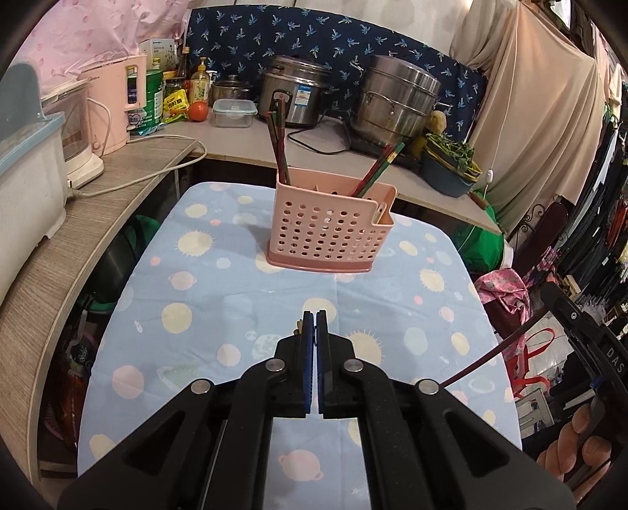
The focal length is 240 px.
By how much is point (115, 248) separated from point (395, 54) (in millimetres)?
1236

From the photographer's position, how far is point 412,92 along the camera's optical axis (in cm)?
58.5

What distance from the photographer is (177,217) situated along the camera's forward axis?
410mm

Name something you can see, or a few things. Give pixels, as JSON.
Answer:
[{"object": "small yellowish utensil", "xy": [298, 328]}]

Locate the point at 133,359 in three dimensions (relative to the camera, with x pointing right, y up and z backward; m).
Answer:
(-0.229, -0.132, -0.219)

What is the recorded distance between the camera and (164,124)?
581 mm

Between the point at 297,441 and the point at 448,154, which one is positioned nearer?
the point at 297,441

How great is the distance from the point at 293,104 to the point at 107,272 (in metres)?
0.750

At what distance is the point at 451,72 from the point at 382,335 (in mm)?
1197

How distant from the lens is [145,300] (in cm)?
28.0

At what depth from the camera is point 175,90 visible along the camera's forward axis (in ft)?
2.077

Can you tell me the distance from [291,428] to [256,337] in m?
0.127

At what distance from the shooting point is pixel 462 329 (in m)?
0.372

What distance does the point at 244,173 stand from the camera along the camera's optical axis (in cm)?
59.7

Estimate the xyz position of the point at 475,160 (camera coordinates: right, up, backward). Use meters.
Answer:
(0.795, 0.467, -0.939)

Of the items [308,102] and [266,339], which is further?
[308,102]

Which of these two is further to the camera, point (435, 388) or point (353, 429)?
point (353, 429)

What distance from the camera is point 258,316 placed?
1.035ft
